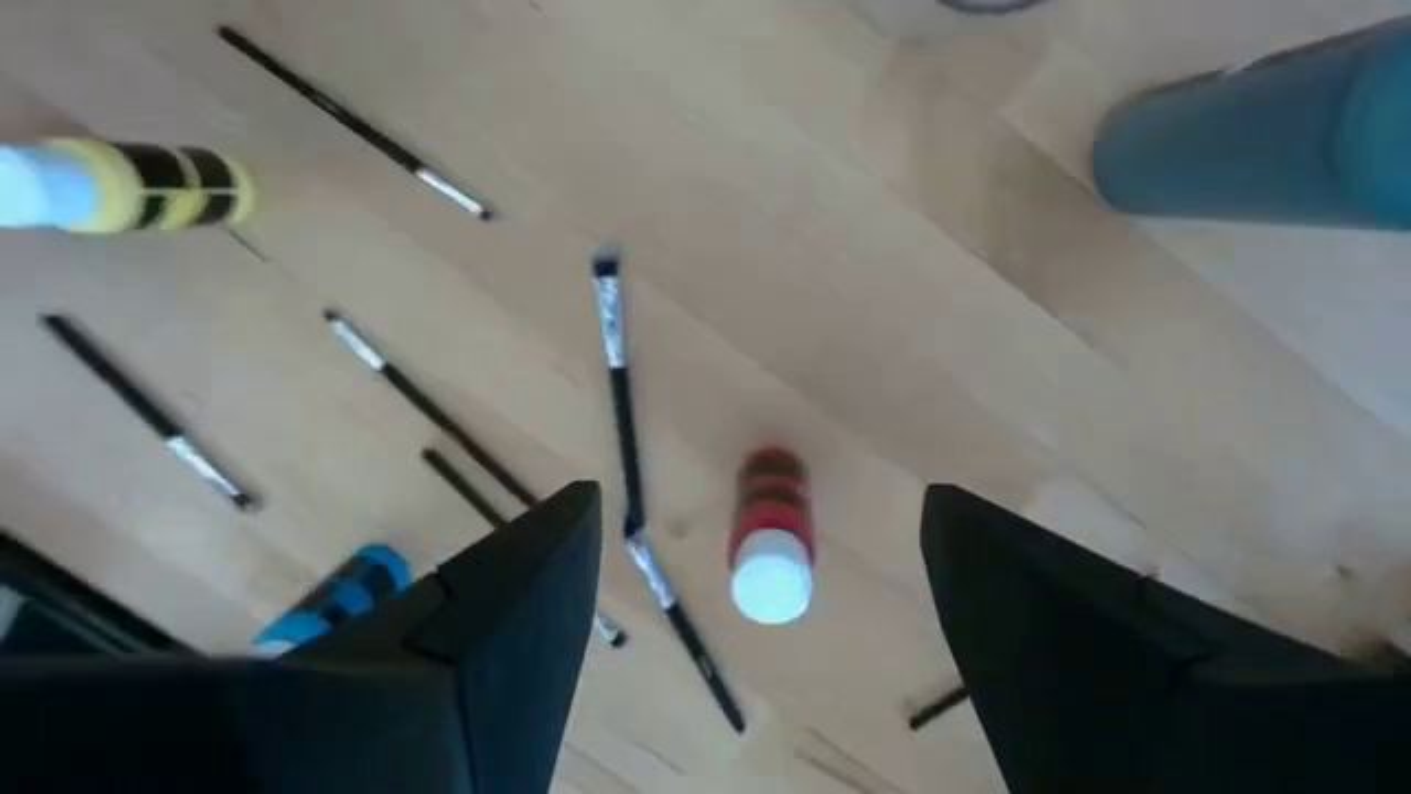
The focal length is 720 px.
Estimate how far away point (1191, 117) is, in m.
0.23
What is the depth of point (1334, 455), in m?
0.31
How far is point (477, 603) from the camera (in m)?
0.07
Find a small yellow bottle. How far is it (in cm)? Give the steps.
Pixel: (84, 186)
Endpoints: (126, 144), (126, 230)
Size in the image = 230 - 144 = 86 px
Physical size ≈ 3.2 cm
Depth = focal length * physical size / size in the image = 720 * 3.2 / 86 = 26.8 cm
